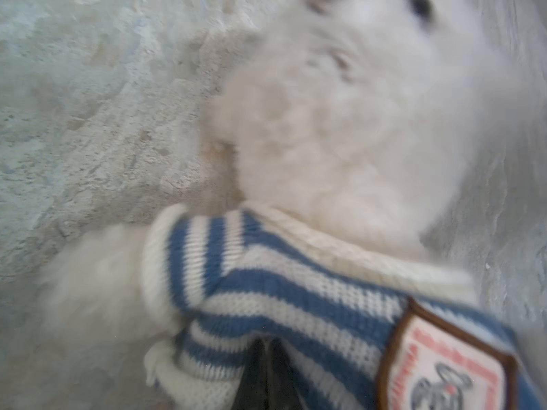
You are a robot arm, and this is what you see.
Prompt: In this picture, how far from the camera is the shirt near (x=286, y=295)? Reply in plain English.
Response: I'd say 0.076 m.

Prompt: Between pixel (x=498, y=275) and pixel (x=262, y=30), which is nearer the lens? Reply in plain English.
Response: Pixel (x=262, y=30), I think.

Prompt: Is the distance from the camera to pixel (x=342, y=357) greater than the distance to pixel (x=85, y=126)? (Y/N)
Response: N.

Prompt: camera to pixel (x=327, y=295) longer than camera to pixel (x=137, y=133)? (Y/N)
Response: N.

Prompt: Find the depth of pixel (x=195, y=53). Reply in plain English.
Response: About 0.160 m from the camera.

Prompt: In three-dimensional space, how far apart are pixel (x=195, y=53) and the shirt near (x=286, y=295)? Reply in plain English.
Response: The distance is about 0.161 m.

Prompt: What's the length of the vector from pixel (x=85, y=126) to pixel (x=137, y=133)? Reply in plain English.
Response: Around 0.025 m, point to point.

